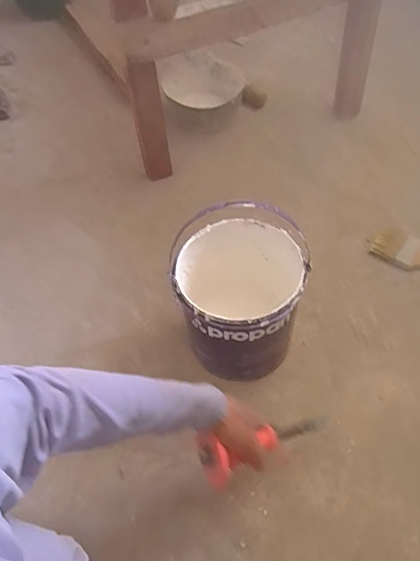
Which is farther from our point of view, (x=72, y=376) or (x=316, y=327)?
(x=316, y=327)

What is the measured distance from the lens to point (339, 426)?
0.634 meters

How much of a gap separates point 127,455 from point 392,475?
38.8 centimetres

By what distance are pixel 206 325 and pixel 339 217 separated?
0.456 meters

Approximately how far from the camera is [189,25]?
759 millimetres

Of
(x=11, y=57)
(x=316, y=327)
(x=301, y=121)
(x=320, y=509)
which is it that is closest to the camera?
(x=320, y=509)

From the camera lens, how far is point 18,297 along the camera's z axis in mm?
802

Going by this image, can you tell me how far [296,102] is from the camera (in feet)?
3.810

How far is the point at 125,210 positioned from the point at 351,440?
0.643 m

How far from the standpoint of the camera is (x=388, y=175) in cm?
95.2

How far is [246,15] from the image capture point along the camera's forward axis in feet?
2.577

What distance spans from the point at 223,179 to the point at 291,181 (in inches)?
5.86

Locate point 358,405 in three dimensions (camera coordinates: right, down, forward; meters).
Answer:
(0.235, 0.198, 0.657)

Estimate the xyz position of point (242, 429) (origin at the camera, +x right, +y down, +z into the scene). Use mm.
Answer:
(39, 178, 498)

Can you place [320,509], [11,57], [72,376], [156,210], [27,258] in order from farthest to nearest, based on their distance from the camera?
[11,57]
[156,210]
[27,258]
[320,509]
[72,376]

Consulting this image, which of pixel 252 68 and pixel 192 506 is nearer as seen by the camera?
pixel 192 506

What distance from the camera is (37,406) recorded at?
0.336m

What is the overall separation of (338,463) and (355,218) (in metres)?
0.500

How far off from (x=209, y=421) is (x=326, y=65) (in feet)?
3.701

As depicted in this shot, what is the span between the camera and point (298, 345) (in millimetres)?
722

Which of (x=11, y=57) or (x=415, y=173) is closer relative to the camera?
(x=415, y=173)

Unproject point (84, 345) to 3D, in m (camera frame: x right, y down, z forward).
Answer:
(-0.213, 0.112, 0.742)

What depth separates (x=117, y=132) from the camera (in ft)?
3.650
